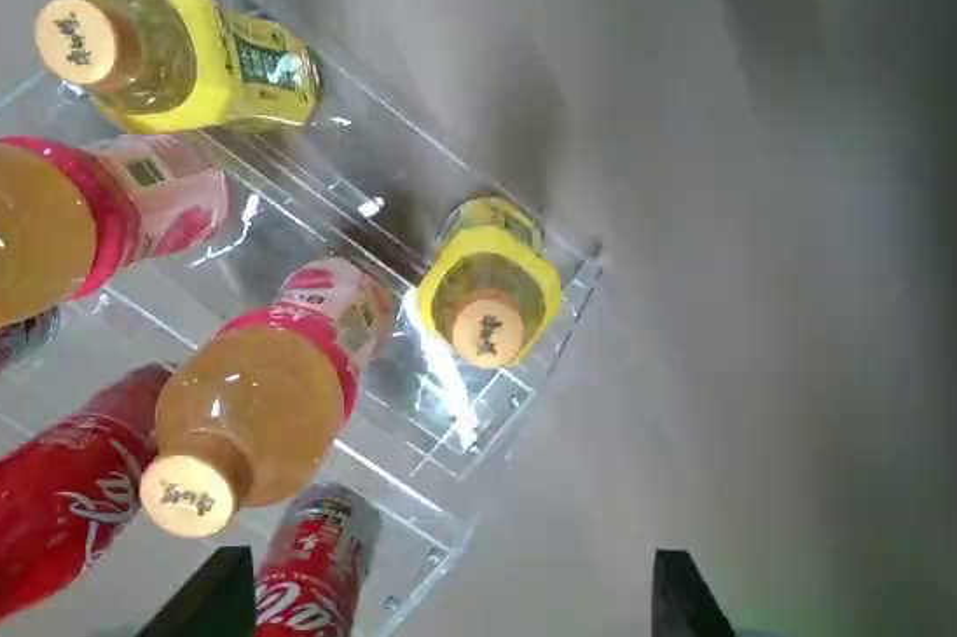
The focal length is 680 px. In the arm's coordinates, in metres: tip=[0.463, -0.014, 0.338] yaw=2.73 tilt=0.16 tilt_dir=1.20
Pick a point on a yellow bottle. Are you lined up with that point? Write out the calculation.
Yellow bottle: pixel (486, 287)
Spot straight below the gripper: (486, 276)
Offset right in the picture ≈ 0.004 m
Offset up in the picture ≈ 0.035 m
Picture right, in the arm's axes = (cos(yaw), sin(yaw)) = (cos(2.73), sin(2.73)) = (-0.916, 0.400)
Picture up, in the arm's axes = (-sin(yaw), cos(yaw)) = (-0.400, -0.916)
Move = offset right * picture right + offset up * picture up = 0.004 * (-0.916, 0.400) + 0.035 * (-0.400, -0.916) = (-0.018, -0.030) m
New position = tip + move = (0.463, -0.014) + (-0.018, -0.030) = (0.445, -0.044) m
Length of the move = sqrt((-0.018)^2 + (-0.030)^2) = 0.035 m
Lined up (within 0.02 m)? 0.035 >= 0.02, so no
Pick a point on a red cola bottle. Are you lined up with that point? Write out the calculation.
Red cola bottle: pixel (301, 602)
Spot straight below the gripper: (486, 276)
Offset right in the picture ≈ -0.072 m
Offset up in the picture ≈ -0.088 m
Picture right, in the arm's axes = (cos(yaw), sin(yaw)) = (cos(2.73), sin(2.73)) = (-0.916, 0.400)
Picture up, in the arm's axes = (-sin(yaw), cos(yaw)) = (-0.400, -0.916)
Move = offset right * picture right + offset up * picture up = -0.072 * (-0.916, 0.400) + (-0.088) * (-0.400, -0.916) = (0.101, 0.052) m
New position = tip + move = (0.463, -0.014) + (0.101, 0.052) = (0.564, 0.038) m
Length of the move = sqrt(0.101^2 + 0.052^2) = 0.114 m
Lined up (within 0.02 m)? 0.114 >= 0.02, so no
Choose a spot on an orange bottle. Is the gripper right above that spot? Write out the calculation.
Orange bottle: pixel (257, 416)
Spot straight below the gripper: (486, 276)
Offset right in the picture ≈ -0.075 m
Offset up in the picture ≈ 0.001 m
Picture right, in the arm's axes = (cos(yaw), sin(yaw)) = (cos(2.73), sin(2.73)) = (-0.916, 0.400)
Picture up, in the arm's axes = (-sin(yaw), cos(yaw)) = (-0.400, -0.916)
Move = offset right * picture right + offset up * picture up = -0.075 * (-0.916, 0.400) + 0.001 * (-0.400, -0.916) = (0.068, -0.031) m
New position = tip + move = (0.463, -0.014) + (0.068, -0.031) = (0.531, -0.045) m
Length of the move = sqrt(0.068^2 + (-0.031)^2) = 0.075 m
Lined up (within 0.02 m)? 0.075 >= 0.02, so no
